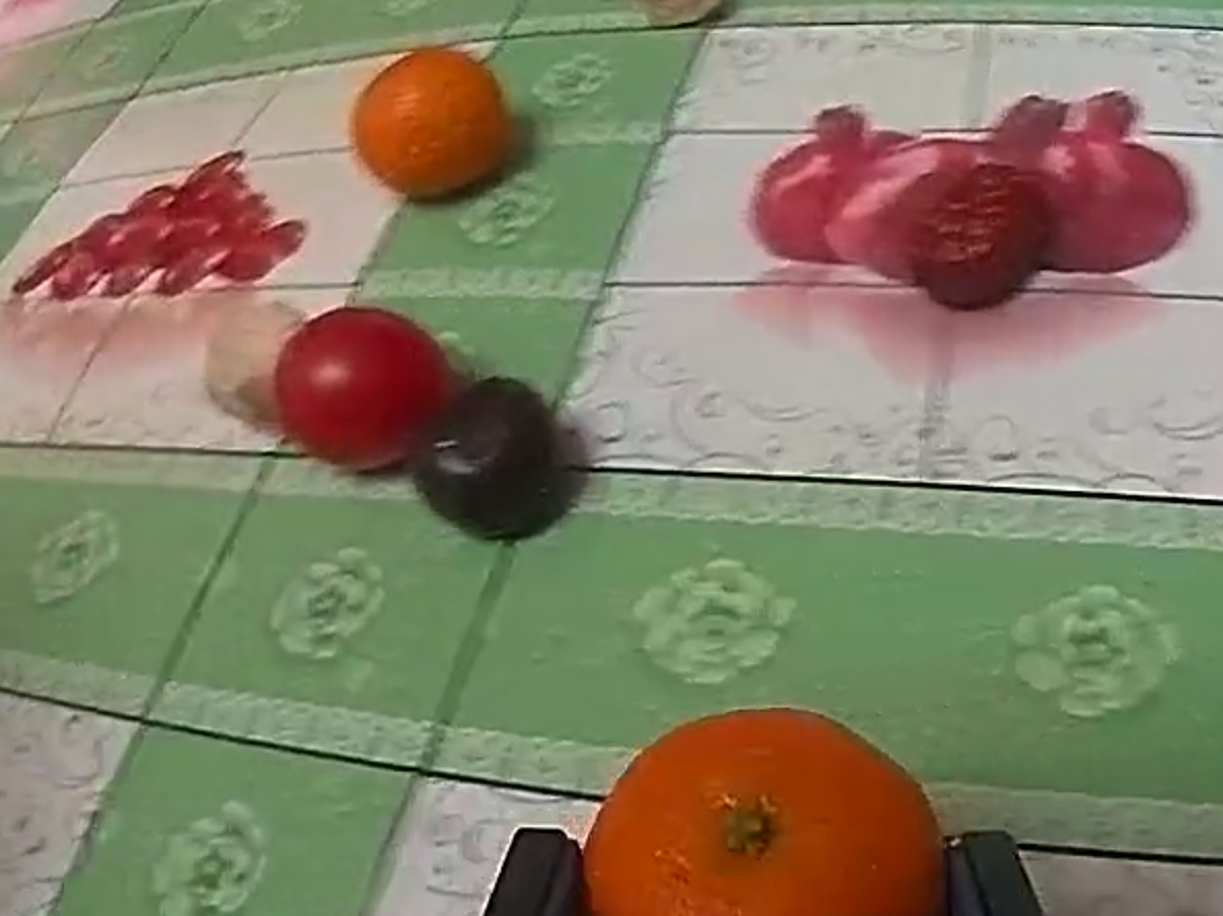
### With left and right reversed by mistake, which of the dark plum or the mandarin at (x=766, y=892) would be picked as 'the one on the right'?
The dark plum.

### Turning the picture a quarter turn counterclockwise, is the mandarin at (x=766, y=892) then below or above the red tomato at (x=357, y=384)?
Above.

### If you crop this photo a little at a time from the bottom edge, which of the orange at (x=430, y=120) or the dark plum gets cut off first?
The dark plum.

### Which half of the picture (left or right) would you mask so that the dark red fruit at (x=980, y=236) disappears?
Right.

### To put the dark red fruit at (x=980, y=236) dead centre, is aiming the camera a bit more to the right the correct fix?
Yes.

